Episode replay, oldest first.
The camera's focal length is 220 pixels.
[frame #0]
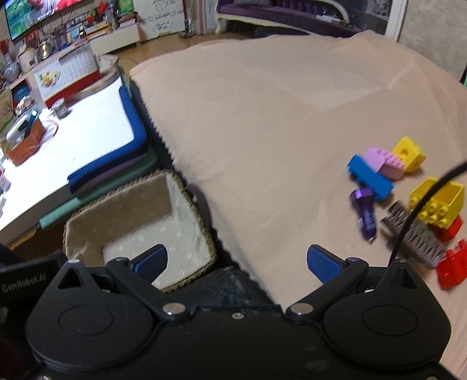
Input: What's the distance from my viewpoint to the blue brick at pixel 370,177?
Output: 8.5 inches
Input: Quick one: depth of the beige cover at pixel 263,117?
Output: 12.8 inches
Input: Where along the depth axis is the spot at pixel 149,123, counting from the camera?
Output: 16.2 inches
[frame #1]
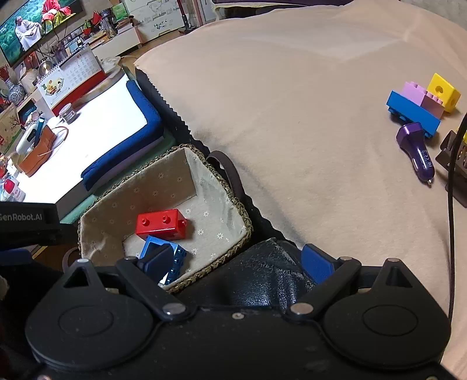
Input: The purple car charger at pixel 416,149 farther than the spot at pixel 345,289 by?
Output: 3.1 inches
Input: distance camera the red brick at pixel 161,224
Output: 11.9 inches
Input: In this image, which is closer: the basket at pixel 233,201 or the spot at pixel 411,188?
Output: the spot at pixel 411,188
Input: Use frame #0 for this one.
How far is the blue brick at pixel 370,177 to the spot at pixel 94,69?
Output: 34.5 inches
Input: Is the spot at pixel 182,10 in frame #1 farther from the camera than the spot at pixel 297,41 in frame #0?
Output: yes
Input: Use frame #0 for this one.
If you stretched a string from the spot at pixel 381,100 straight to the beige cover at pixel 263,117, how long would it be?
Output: 10.8 inches
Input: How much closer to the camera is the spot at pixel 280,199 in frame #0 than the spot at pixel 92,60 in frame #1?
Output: 11.1 inches
